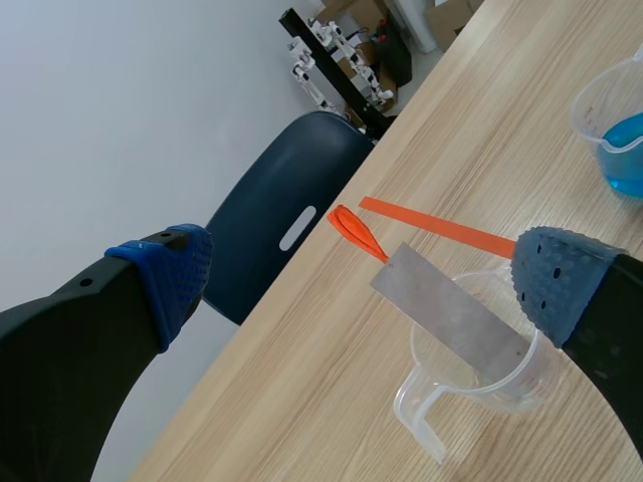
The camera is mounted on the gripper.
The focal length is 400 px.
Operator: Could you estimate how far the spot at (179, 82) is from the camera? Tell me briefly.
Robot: The spot at (179, 82) is at a depth of 131 centimetres.
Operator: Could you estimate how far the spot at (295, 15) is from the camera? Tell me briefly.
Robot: The spot at (295, 15) is at a depth of 173 centimetres.
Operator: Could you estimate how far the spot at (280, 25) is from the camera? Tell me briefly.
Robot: The spot at (280, 25) is at a depth of 191 centimetres.
